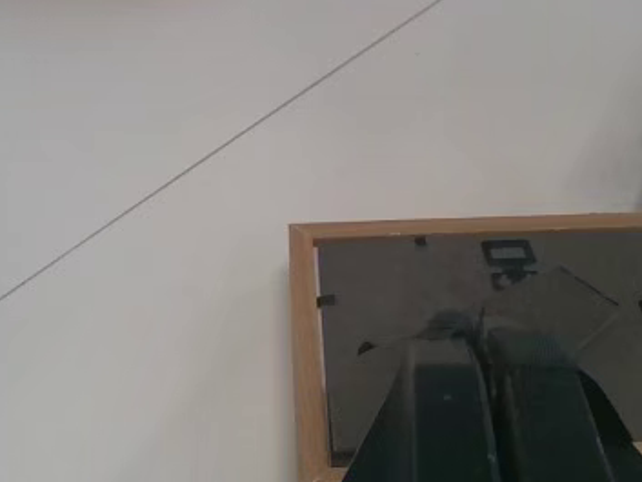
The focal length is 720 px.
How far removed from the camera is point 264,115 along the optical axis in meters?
0.372

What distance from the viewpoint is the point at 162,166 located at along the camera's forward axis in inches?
13.51

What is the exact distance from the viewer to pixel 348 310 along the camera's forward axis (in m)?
0.227

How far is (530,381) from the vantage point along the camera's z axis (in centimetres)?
7.0

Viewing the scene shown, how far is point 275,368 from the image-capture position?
251 millimetres

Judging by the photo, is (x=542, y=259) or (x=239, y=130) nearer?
(x=542, y=259)

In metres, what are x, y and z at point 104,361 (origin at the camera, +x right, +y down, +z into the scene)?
(-0.075, 0.042, 0.260)

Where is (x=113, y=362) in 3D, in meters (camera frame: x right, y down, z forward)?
(-0.072, 0.043, 0.260)

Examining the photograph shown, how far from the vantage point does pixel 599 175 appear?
1.076 ft

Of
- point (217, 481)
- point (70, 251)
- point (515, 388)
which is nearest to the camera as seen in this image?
point (515, 388)

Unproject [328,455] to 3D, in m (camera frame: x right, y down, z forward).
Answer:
(0.002, 0.057, 0.189)

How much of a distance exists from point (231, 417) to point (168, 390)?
0.026 metres

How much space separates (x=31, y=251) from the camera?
0.304 metres

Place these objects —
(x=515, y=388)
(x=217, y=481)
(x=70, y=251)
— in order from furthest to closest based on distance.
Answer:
(x=70, y=251) > (x=217, y=481) > (x=515, y=388)

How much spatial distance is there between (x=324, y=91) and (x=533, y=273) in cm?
18.6

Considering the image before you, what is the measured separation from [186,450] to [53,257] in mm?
113

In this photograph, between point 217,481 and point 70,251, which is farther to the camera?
point 70,251

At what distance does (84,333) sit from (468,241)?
0.142 meters

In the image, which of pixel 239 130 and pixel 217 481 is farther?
pixel 239 130

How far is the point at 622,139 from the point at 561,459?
0.324 meters

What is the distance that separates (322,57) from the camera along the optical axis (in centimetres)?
41.8

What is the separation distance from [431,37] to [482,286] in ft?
0.798

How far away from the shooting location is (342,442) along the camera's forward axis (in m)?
0.191
